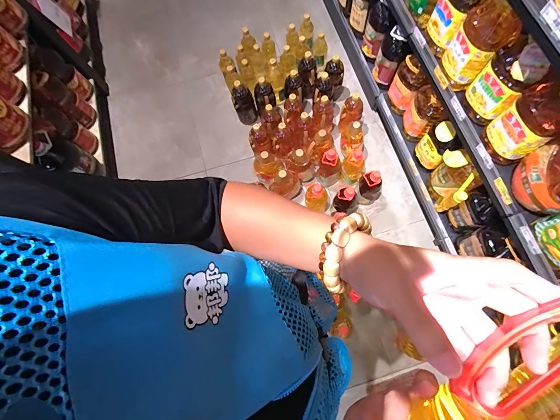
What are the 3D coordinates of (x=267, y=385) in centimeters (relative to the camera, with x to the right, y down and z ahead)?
(-1.1, 16.8, 28.6)

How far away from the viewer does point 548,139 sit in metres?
0.813

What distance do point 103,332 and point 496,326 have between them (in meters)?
0.273

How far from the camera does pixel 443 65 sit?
1046 mm

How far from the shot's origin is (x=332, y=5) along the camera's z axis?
188.6 cm

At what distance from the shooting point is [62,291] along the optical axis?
0.183 metres

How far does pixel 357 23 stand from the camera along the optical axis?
1631mm

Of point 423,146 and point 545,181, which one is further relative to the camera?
point 423,146

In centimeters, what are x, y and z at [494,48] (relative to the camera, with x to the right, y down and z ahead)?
(67.1, -50.5, 85.2)

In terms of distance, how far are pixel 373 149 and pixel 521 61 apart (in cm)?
85.8

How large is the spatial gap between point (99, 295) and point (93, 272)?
1.5 centimetres

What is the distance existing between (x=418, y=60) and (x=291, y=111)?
629 millimetres

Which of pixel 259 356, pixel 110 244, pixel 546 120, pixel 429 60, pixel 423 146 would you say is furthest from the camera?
pixel 423 146

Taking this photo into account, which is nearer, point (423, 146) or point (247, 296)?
point (247, 296)

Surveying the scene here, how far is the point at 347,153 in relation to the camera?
4.879 ft

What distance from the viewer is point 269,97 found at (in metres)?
1.529

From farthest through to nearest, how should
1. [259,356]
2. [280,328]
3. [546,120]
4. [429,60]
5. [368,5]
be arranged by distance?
[368,5], [429,60], [546,120], [280,328], [259,356]

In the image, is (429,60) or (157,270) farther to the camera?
(429,60)

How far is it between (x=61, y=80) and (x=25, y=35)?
8.97 inches

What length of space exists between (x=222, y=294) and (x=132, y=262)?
0.100 m

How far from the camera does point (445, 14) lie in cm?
98.1

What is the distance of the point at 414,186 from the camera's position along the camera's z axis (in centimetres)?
143.4

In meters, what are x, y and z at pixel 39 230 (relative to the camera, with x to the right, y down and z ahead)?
(-0.145, 0.012, 0.189)
